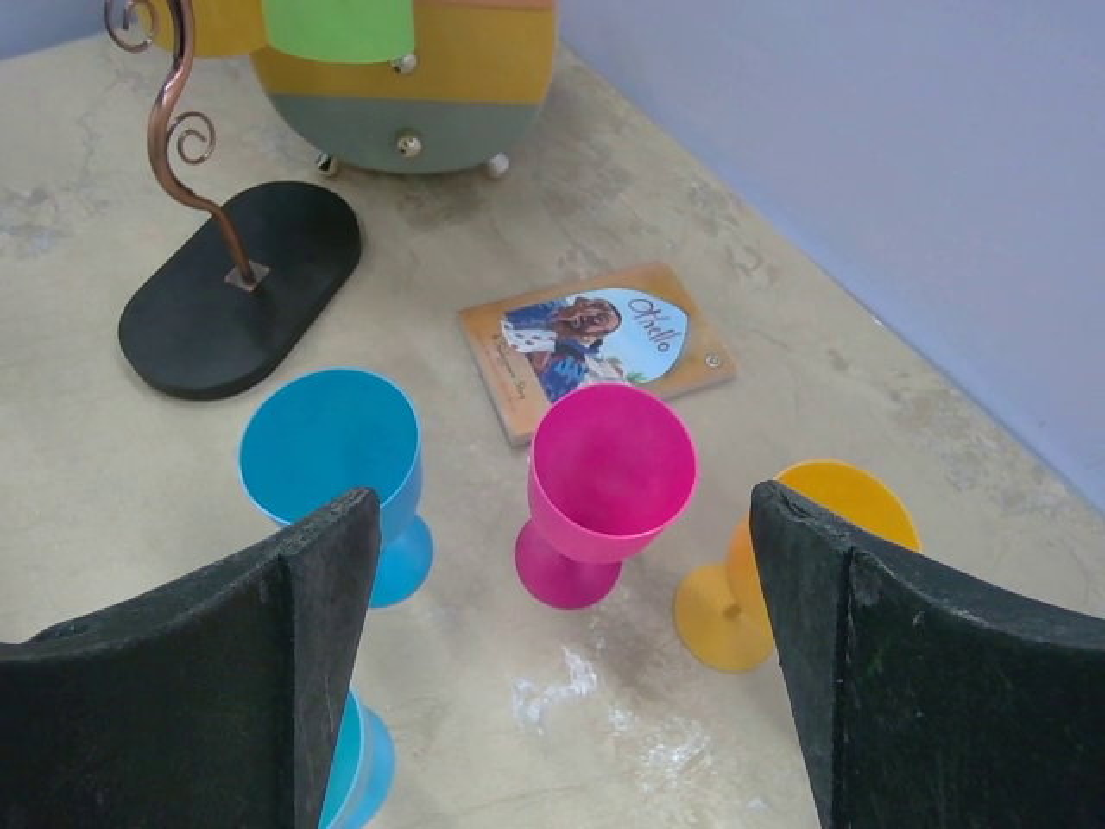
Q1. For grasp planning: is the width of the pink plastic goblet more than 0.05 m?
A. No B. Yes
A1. B

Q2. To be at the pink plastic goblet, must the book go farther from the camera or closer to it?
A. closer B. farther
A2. A

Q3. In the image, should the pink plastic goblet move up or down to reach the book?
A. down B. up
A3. B

